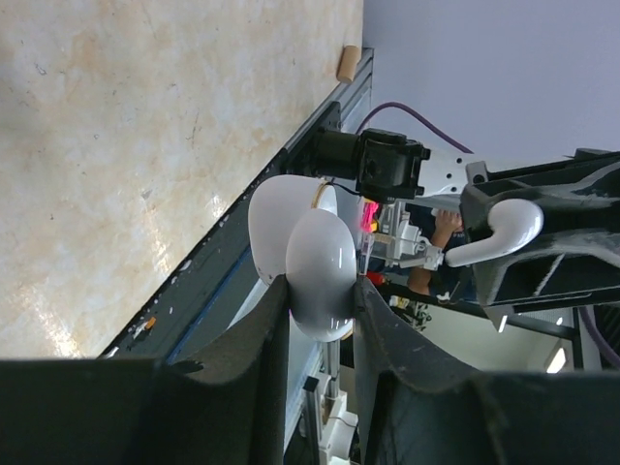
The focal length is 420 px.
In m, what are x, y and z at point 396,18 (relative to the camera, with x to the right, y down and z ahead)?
(0.151, -0.372, 0.720)

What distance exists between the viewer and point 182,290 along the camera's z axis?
366mm

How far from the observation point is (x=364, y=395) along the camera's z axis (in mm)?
106

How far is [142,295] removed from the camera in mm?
320

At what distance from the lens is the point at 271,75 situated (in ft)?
1.425

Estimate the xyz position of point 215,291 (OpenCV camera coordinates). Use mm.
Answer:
(-93, 58, 419)

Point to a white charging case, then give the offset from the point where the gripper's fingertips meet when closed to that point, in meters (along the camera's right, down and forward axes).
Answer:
(321, 262), offset (-0.002, -0.010, -0.023)

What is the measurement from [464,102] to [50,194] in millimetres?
721

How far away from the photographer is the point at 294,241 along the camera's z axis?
0.129m

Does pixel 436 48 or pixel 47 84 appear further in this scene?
pixel 436 48

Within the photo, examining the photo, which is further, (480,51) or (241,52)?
(480,51)

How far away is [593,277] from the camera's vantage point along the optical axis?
18.6 centimetres

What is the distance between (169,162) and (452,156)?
339 millimetres

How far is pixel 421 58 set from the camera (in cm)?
74.6

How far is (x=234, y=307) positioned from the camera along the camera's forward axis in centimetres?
45.9

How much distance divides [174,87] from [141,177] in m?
0.069

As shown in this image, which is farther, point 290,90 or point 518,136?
point 518,136

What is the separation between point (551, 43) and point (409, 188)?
0.383m
